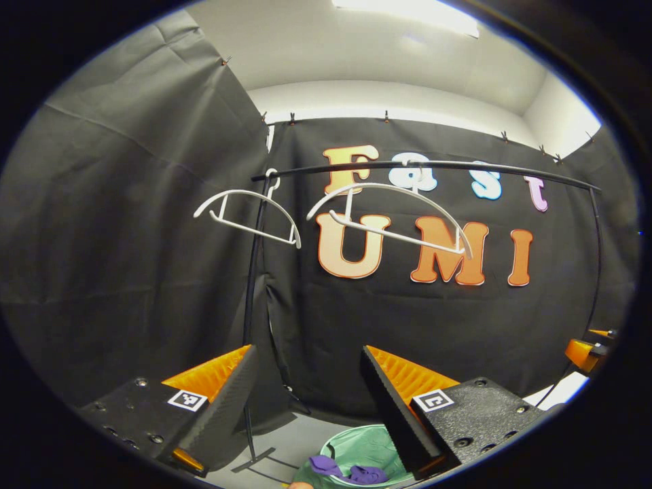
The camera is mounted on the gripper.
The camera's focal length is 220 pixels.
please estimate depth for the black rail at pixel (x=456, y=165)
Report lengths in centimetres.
37.3 centimetres
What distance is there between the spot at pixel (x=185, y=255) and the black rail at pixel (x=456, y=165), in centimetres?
75.8 centimetres
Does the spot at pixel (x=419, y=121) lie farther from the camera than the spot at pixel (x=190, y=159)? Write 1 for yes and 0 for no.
1
